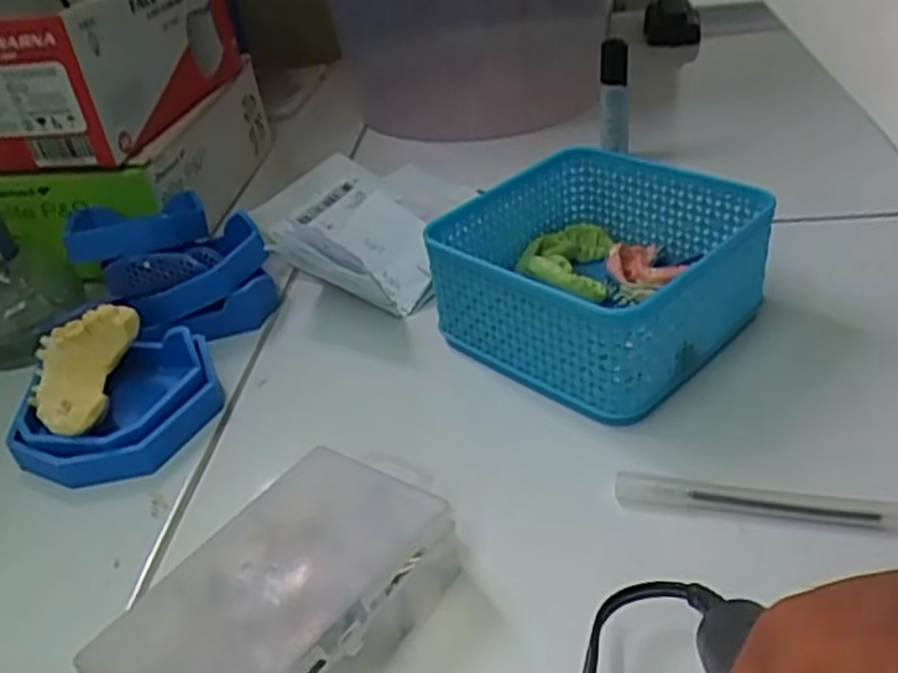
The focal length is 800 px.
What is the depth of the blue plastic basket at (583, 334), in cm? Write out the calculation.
Endpoints: (426, 250), (769, 250)
Actual size ≈ 17.5 cm
Apparent size = 769 - 426 = 343 px
Depth = focal length × actual size / apparent size = 800 × 17.5 / 343 = 40.8 cm
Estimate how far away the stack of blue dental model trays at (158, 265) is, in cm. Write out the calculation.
Endpoints: (70, 257), (268, 257)
Actual size ≈ 11.6 cm
Apparent size = 268 - 70 = 198 px
Depth = focal length × actual size / apparent size = 800 × 11.6 / 198 = 46.9 cm
